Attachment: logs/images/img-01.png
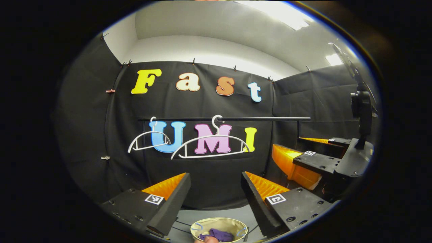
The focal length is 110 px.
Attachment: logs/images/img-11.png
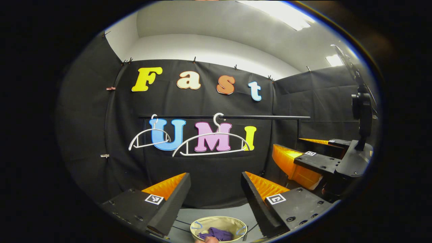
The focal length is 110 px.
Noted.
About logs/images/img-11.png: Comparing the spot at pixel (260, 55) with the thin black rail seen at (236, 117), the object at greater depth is the spot at pixel (260, 55).
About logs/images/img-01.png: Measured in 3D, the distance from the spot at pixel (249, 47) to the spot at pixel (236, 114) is 1608 millimeters.
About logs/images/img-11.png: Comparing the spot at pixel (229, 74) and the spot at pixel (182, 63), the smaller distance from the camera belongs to the spot at pixel (182, 63).
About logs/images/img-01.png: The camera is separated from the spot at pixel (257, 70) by 1410 millimeters.
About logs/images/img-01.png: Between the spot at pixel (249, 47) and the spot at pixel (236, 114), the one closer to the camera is the spot at pixel (236, 114).
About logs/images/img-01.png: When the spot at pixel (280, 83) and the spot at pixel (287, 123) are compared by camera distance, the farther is the spot at pixel (280, 83).
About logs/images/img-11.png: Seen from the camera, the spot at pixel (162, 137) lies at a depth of 807 millimeters.
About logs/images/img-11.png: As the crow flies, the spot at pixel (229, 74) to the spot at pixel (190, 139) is 1014 millimeters.
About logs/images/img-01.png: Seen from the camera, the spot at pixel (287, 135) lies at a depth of 955 millimeters.
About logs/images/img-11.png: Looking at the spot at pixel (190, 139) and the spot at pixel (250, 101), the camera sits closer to the spot at pixel (190, 139).
